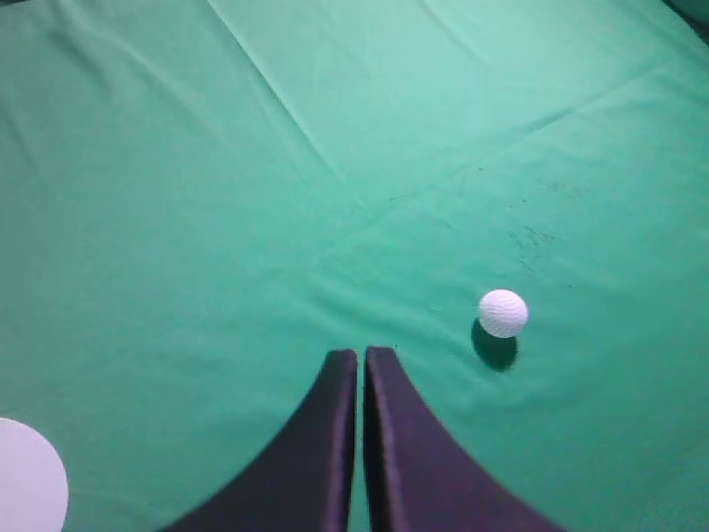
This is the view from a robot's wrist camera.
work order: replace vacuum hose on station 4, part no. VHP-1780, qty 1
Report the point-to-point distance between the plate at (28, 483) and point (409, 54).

51.7 cm

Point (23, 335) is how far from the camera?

40.3 cm

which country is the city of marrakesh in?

morocco

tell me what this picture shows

it's a view from a gripper over a green cloth with a little pale ball on it and part of a white round thing at the lower left.

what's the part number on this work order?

VHP-1780

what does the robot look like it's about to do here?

probably pick up the small ball

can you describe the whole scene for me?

a wrinkled green cloth covers the surface, with a small pale pinkish ball resting on it toward the right. part of a round white object shows in the bottom left corner. two dark gripper fingers reach in from the bottom edge.

